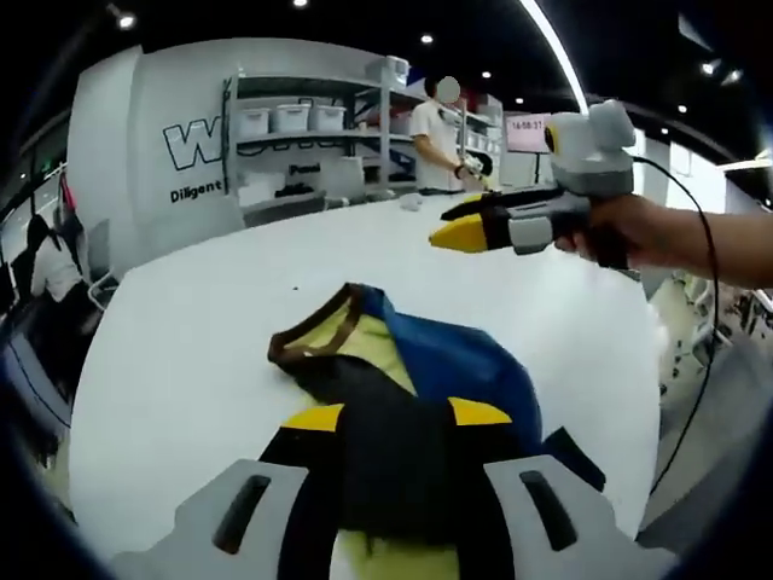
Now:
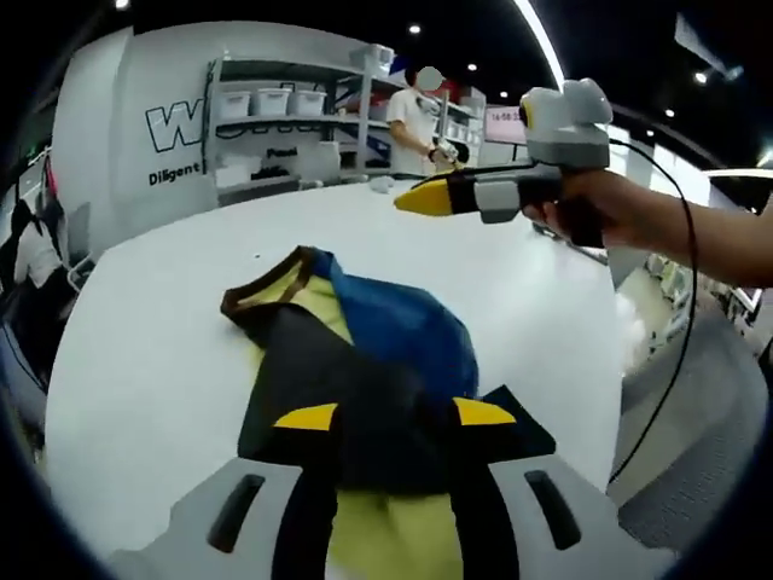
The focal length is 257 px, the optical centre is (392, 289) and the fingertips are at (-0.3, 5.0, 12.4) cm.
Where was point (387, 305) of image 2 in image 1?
[447, 350]
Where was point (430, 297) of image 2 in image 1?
[490, 339]
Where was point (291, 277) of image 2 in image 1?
[340, 316]
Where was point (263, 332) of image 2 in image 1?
[318, 383]
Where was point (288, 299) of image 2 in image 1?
[339, 343]
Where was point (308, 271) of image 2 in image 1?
[358, 309]
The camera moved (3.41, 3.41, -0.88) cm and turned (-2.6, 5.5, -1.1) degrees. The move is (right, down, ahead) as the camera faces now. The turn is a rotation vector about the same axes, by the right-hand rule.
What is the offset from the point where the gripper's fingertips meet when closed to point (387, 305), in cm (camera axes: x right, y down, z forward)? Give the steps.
Same point in image 1: (447, 350)
Lens distortion: small
Corrected for the turn = (447, 350) rotated by (2.6, -5.5, 1.1) degrees = (420, 338)
Parallax in x = 420 − 387 = 33 px
Pixels from centre = 420 − 392 = 28 px
Depth = (focal length × move right − pixels from centre × move ahead) ÷ parallax = (257 × 3.41 − 28 × (-0.88)) ÷ 33 = (876.37 − (-24.64)) ÷ 33 = 901.01 ÷ 33 = 27.3 cm
Right of the camera = (x − centre x) × depth ÷ focal length = (387 − 392) × 27.3 ÷ 257 = -0.5 cm
Down from the camera = (y − centre y) × depth ÷ focal length = (305 − 289) × 27.3 ÷ 257 = 1.7 cm
Offset = (right, down, depth) − fingertips = (-0.5, 1.7, 27.3) − (-0.3, 5.0, 12.4) = (-0.2, -3.3, 14.9) cm
Between the fingers? no
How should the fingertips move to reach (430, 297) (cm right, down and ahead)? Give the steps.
Same point in image 1: (490, 339)
Lens distortion: too large to triangulate
Estimated depth ≈ 28.7 cm
Right of the camera = (x − centre x) × depth ÷ focal length = (430 − 392) × 28.7 ÷ 257 = 4.2 cm
Down from the camera = (y − centre y) × depth ÷ focal length = (297 − 289) × 28.7 ÷ 257 = 0.9 cm
Offset = (right, down, depth) − fingertips = (4.2, 0.9, 28.7) − (-0.3, 5.0, 12.4) = (4.5, -4.1, 16.3) cm
Between the fingers? no
